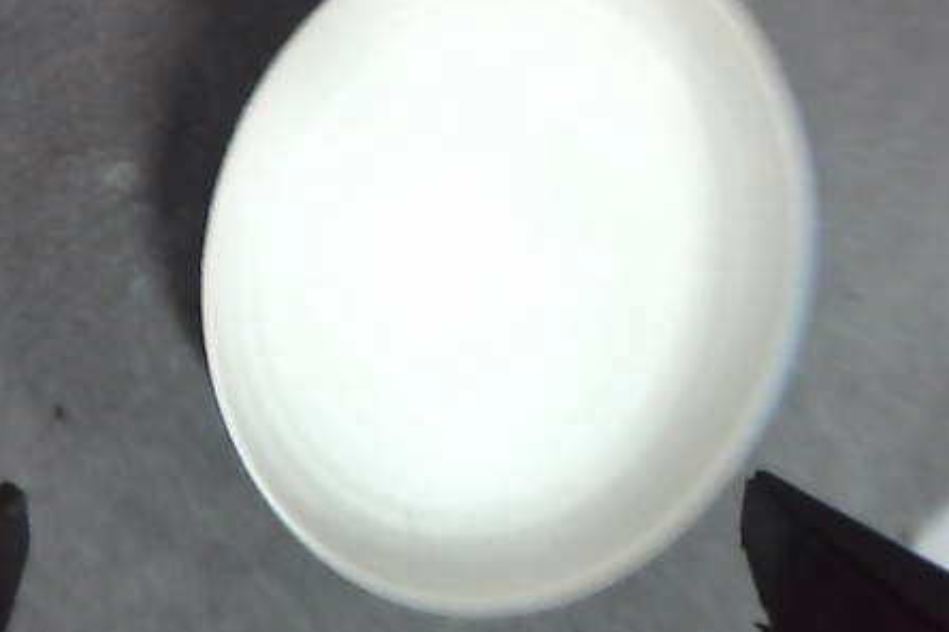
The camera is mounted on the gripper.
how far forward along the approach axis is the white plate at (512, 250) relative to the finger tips 18.8 cm
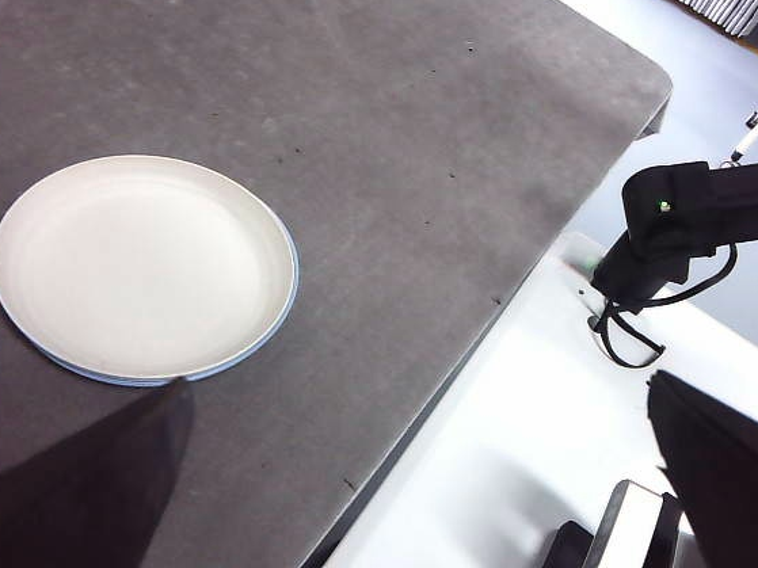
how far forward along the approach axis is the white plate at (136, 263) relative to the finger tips 34.1 cm
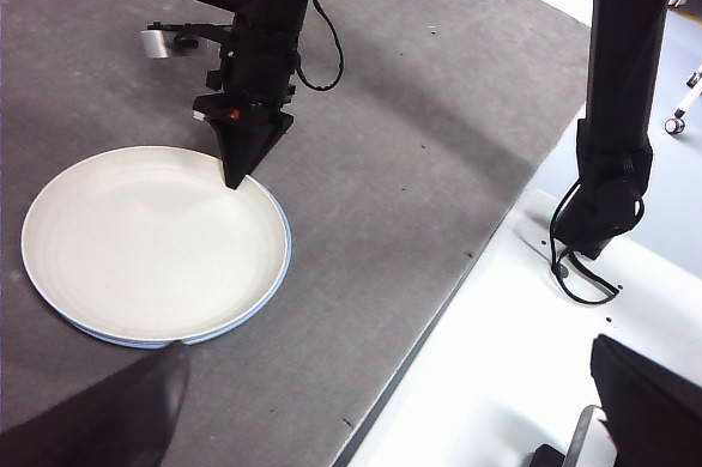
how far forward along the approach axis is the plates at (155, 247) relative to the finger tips 34.1 cm
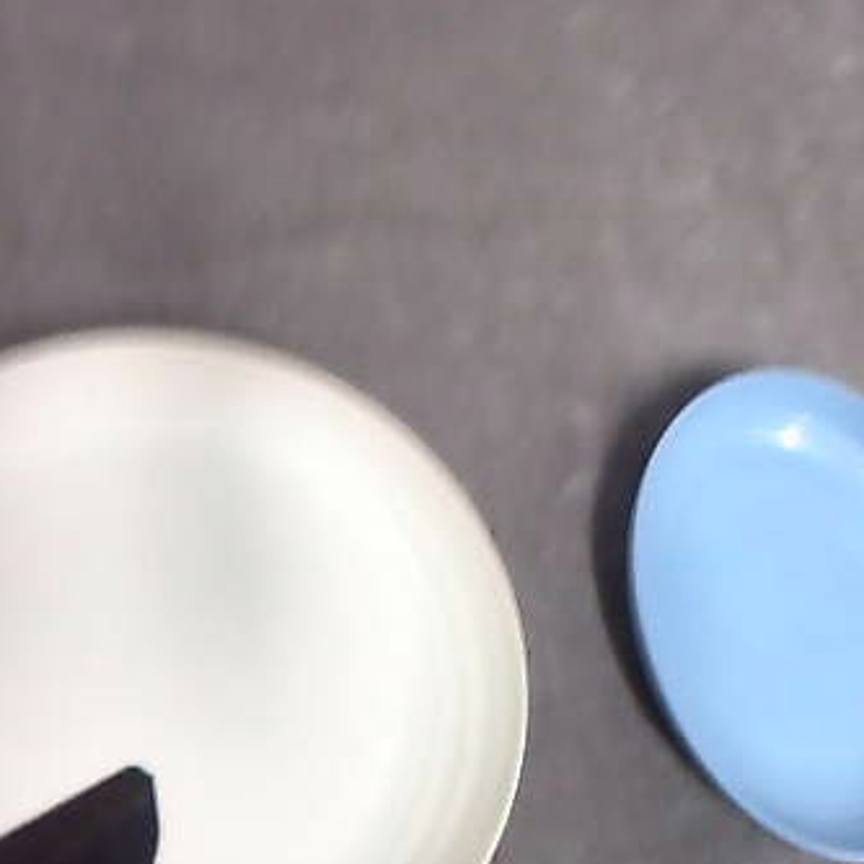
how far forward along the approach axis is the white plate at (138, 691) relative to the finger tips 19.7 cm
